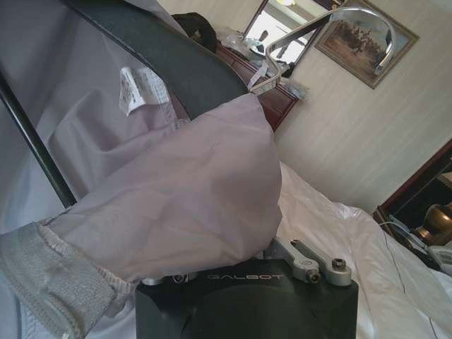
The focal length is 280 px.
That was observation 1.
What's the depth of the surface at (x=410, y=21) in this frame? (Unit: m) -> about 2.77m
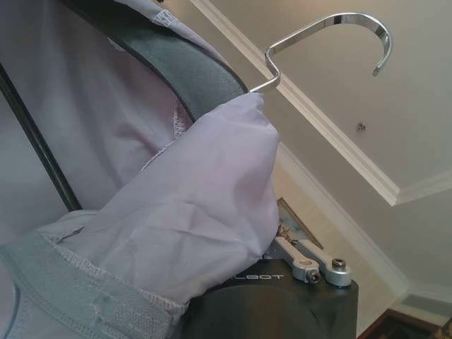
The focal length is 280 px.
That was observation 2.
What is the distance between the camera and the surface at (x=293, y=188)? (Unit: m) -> about 3.37m
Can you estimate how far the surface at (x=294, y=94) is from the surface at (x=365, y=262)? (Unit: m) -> about 2.09m
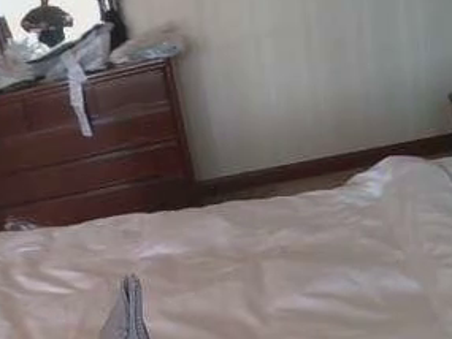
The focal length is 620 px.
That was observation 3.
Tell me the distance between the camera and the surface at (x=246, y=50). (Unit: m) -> about 3.57m
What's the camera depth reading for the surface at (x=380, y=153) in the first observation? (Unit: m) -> about 3.20m
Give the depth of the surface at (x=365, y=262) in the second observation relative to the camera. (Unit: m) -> about 3.14m
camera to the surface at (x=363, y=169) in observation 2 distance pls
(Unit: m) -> about 2.39m
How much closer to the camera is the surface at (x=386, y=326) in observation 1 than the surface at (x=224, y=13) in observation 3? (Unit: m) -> 2.80m
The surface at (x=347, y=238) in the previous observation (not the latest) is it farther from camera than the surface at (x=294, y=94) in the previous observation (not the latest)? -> yes
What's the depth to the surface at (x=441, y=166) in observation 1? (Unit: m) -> about 2.95m
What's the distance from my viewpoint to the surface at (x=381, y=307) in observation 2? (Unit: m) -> about 3.05m
